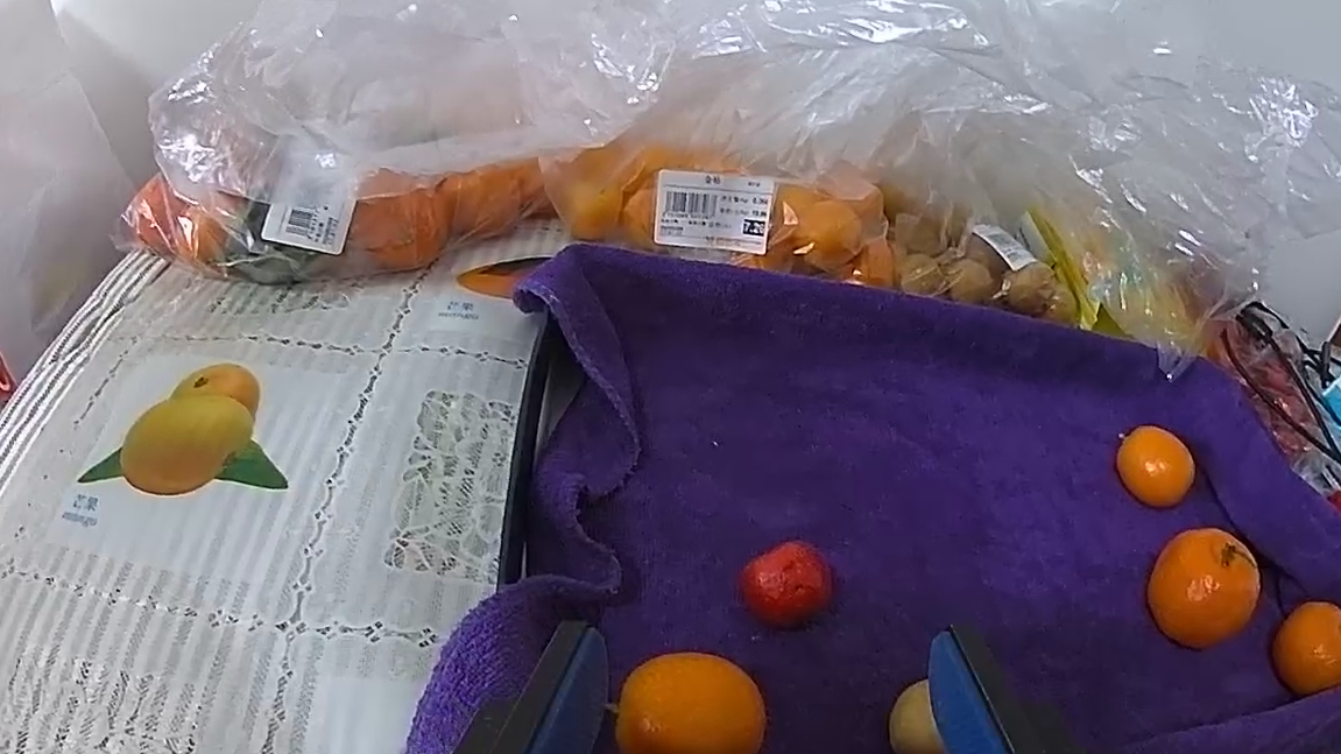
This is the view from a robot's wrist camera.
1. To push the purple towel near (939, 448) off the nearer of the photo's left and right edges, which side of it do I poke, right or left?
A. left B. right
A
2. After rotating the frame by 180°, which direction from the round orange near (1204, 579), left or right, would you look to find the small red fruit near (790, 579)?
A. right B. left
A
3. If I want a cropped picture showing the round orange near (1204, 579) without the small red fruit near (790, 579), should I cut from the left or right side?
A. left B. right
A
